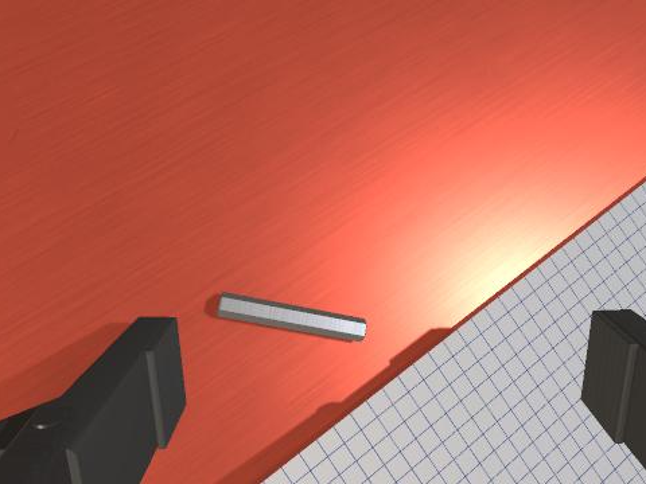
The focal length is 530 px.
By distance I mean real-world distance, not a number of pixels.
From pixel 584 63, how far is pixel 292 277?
124 mm

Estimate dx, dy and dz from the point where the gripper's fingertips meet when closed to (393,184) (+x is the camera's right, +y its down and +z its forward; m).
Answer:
(0.007, -0.044, 0.030)

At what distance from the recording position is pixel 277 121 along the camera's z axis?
0.15 m

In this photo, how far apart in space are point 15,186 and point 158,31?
56 mm

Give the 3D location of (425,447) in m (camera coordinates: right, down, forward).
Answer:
(0.169, 0.336, 0.864)

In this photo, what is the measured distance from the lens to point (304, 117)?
0.15m

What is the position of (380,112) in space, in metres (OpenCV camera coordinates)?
(0.017, -0.039, 0.158)

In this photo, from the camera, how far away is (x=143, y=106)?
14.4 cm

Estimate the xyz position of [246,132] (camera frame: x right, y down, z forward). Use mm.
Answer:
(-21, -31, 149)

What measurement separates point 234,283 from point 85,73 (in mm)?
69

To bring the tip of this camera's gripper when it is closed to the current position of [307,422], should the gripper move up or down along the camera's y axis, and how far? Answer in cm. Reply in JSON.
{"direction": "down", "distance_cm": 2.0}

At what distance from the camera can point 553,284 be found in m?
0.96

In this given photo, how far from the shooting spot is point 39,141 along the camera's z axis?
0.14 metres

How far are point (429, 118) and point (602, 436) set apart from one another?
3.202ft

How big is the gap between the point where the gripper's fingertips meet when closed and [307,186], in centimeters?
5.3

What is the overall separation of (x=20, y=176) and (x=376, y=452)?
2.659ft

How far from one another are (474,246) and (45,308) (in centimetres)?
11.7

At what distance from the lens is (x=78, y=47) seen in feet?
0.47

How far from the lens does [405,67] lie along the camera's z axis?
0.16 metres

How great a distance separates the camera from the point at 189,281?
0.14m

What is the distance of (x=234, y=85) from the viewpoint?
15.0 centimetres
